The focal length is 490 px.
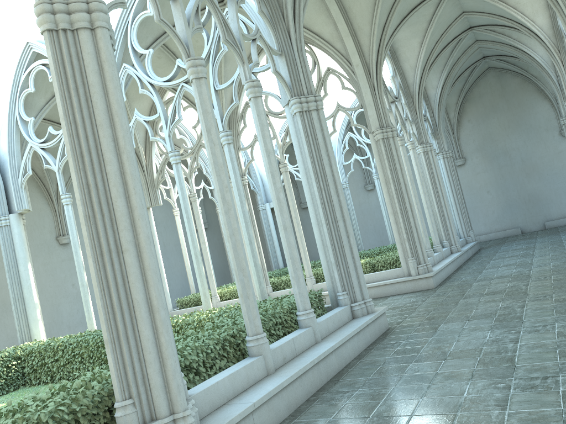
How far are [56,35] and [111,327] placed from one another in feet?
7.92

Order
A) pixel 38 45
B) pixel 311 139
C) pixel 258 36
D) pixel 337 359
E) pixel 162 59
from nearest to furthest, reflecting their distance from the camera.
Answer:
pixel 337 359, pixel 258 36, pixel 311 139, pixel 38 45, pixel 162 59

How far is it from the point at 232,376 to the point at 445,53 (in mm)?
16585

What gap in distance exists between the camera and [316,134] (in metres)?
8.11

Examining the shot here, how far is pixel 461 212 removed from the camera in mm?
19119

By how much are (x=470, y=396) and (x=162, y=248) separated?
19.8 metres

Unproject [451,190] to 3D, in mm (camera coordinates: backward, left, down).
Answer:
(-19187, -6610, -855)

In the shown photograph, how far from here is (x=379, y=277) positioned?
1253 centimetres

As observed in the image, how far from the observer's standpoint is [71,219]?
11197mm

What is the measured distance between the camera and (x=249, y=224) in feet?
29.4

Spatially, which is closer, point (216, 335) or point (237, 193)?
point (216, 335)

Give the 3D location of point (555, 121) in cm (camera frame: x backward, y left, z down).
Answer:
(-2160, -1200, -401)

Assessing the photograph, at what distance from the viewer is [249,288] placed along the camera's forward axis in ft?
18.1

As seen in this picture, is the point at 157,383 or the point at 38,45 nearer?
the point at 157,383

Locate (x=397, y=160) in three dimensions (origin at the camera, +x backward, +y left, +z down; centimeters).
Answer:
(-1216, -285, -127)

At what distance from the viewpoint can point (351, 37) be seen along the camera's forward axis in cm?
1193

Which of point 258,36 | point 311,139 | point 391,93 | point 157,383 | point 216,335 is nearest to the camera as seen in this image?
point 157,383

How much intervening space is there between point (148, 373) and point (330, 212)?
4.69 metres

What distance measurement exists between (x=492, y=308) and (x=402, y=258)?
4.35 metres

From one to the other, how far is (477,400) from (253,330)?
2369 millimetres

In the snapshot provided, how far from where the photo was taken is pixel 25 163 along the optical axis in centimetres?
1180

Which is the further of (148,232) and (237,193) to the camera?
(237,193)

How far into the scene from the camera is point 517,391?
14.0 feet
